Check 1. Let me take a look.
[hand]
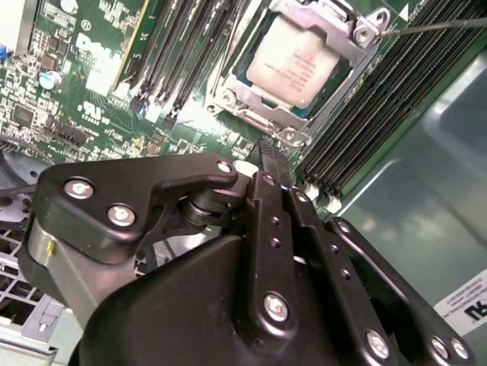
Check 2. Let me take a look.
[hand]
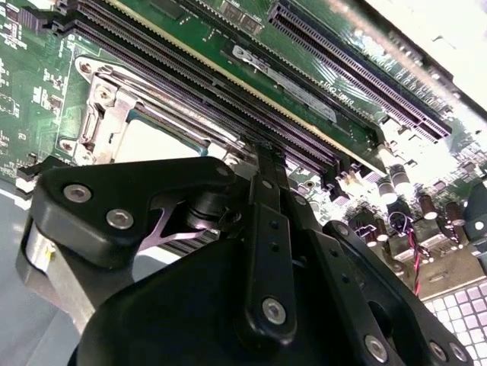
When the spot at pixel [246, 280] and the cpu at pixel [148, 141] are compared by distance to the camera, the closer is the spot at pixel [246, 280].
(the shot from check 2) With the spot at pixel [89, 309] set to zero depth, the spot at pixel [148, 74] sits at 7.0 cm.
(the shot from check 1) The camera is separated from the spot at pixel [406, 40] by 17.0 cm.
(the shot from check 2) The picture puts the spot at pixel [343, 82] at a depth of 12.7 cm.
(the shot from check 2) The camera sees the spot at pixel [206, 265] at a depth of 7.4 cm.
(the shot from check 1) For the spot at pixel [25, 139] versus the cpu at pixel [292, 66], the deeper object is the spot at pixel [25, 139].
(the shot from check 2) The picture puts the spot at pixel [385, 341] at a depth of 6.7 cm.
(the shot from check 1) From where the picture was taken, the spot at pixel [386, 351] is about 6.4 cm away.
